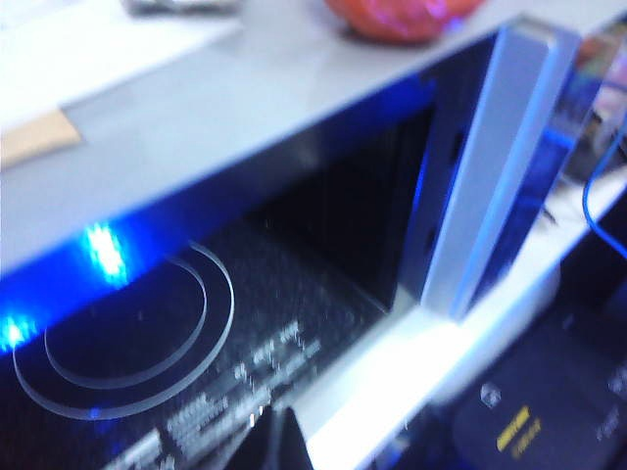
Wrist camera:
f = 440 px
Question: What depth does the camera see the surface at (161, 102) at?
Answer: 0.146 m

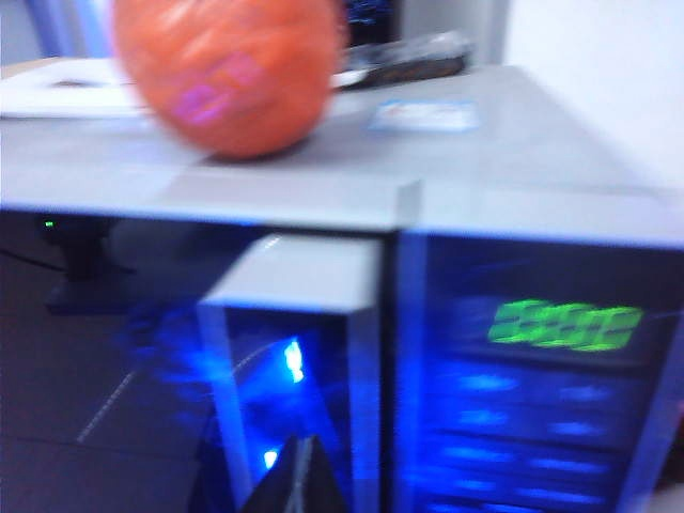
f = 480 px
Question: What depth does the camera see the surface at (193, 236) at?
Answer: 0.137 m

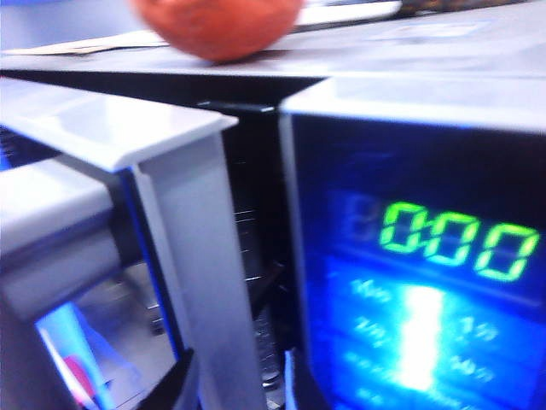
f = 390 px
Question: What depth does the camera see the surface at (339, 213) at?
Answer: 0.104 m

